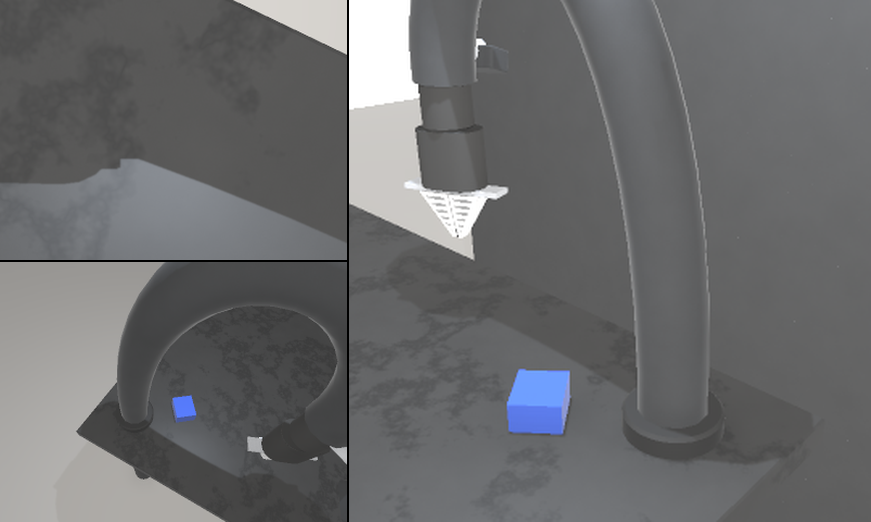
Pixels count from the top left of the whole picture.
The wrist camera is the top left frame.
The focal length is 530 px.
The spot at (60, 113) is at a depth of 26.0 centimetres.
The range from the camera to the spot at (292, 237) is 29.2 centimetres.
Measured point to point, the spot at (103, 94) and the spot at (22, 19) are 5.2 centimetres apart.
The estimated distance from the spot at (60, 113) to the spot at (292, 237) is 14.1 centimetres.
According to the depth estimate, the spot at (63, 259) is 27.5 centimetres from the camera.
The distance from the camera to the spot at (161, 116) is 26.9 centimetres.
